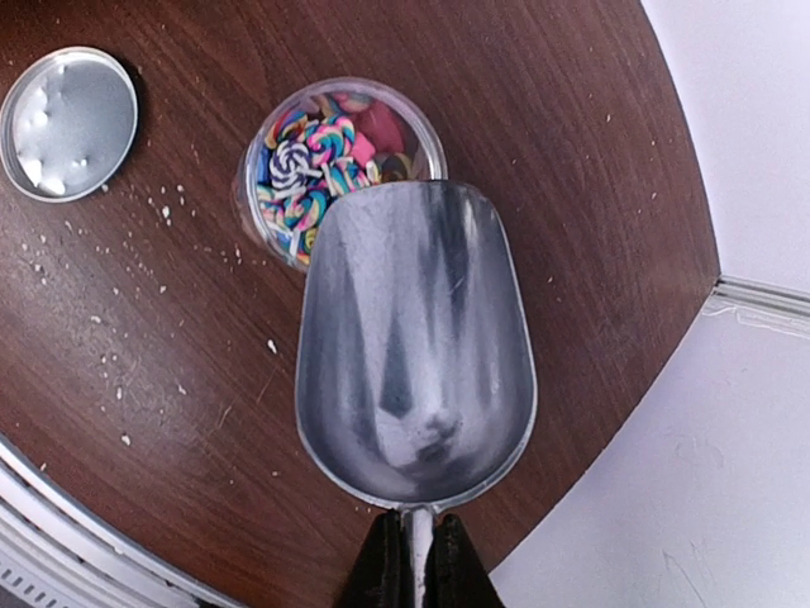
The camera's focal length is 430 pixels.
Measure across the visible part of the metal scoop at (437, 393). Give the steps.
Physical size ≈ 5.8 cm
Opposite edges: (296, 393), (535, 393)
Size in the image = 535 - 296 = 239 px
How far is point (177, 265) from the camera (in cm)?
22.2
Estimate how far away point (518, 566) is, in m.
0.452
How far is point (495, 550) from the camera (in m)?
0.411
